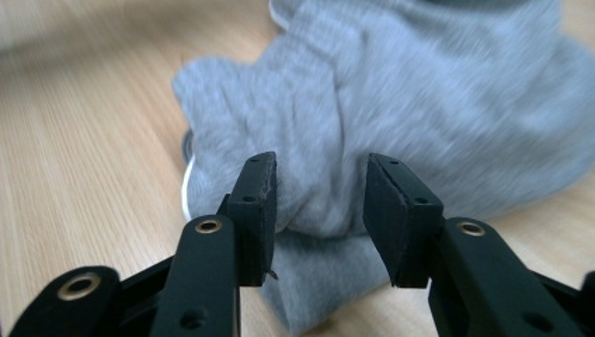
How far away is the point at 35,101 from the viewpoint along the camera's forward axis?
21.0 cm

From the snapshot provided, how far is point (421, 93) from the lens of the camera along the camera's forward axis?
12.7cm

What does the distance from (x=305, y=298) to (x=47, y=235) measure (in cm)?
13.3

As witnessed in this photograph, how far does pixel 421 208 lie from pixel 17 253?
6.98 inches

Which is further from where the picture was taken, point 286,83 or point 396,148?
point 286,83

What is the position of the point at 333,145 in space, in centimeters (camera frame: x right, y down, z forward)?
(1.3, -0.8, 10.9)

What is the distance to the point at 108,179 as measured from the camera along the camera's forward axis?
16.2 centimetres

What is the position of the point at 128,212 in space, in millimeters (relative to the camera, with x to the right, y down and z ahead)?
(-82, 22, 149)

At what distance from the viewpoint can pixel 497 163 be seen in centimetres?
12.3

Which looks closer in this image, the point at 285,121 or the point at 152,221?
the point at 285,121

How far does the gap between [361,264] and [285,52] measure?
113 millimetres

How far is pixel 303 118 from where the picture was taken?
118 millimetres

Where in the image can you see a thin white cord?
(184, 186)

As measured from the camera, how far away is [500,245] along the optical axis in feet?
0.21

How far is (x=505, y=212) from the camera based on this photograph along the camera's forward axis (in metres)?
0.12

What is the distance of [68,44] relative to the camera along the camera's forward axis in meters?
0.25

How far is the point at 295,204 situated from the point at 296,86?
6.0 centimetres

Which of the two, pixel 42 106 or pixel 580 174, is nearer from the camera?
pixel 580 174
